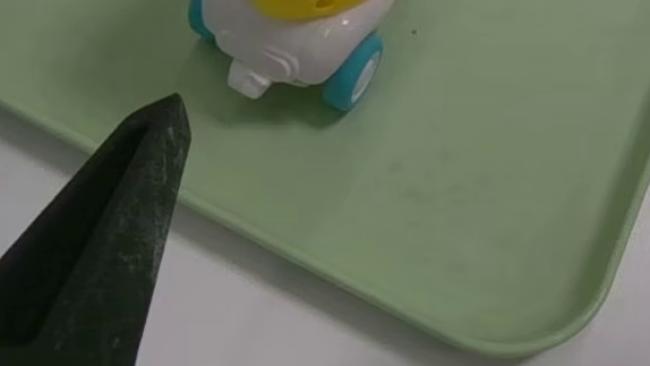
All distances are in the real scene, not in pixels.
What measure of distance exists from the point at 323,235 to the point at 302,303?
0.020 metres

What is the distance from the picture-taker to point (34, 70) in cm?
23.2

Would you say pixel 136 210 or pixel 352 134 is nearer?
pixel 136 210

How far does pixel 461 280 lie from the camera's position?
0.209 m

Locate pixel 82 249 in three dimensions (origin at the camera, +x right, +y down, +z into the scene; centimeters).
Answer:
(-2.8, 0.8, 9.0)

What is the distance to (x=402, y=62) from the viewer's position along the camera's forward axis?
233mm

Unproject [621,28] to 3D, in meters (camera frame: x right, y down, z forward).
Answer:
(0.101, -0.053, 0.238)

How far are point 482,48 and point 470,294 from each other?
0.268 feet

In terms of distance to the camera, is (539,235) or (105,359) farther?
(539,235)

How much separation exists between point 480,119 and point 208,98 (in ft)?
0.278

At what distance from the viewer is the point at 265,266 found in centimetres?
21.3

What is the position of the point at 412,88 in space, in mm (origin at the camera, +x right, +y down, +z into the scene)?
(28, -30, 230)

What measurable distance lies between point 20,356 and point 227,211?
13.4 cm

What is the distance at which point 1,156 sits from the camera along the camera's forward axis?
225 mm

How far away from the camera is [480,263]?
21.0cm

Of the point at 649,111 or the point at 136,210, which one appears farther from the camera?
the point at 649,111

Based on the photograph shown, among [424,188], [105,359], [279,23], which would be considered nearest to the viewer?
[105,359]

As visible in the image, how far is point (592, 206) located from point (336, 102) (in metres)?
0.084

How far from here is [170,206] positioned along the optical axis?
0.118 m

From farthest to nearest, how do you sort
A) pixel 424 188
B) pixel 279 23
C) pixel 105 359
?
1. pixel 424 188
2. pixel 279 23
3. pixel 105 359

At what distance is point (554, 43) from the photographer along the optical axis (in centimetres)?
23.5

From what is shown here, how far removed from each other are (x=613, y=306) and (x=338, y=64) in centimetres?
10.7

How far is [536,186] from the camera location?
0.717 ft
